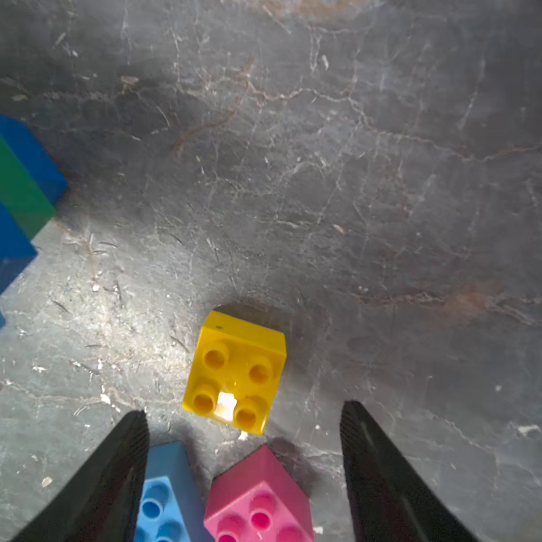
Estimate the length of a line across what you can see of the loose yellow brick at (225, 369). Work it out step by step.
Actual size: about 3.2 cm
Edge pixels: (193, 360), (278, 386)
Size in the image = sqrt((278 - 193)^2 + (386 - 360)^2) = 89 px
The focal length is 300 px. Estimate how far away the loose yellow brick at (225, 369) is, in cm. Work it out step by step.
Distance from the camera = focal length * actual size / size in the image = 300 * 3.2 / 89 = 10.8 cm
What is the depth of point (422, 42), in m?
0.105
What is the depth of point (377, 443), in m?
0.083
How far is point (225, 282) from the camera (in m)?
0.125
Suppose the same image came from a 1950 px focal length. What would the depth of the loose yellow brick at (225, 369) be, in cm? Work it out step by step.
Distance from the camera = focal length * actual size / size in the image = 1950 * 3.2 / 89 = 70.1 cm
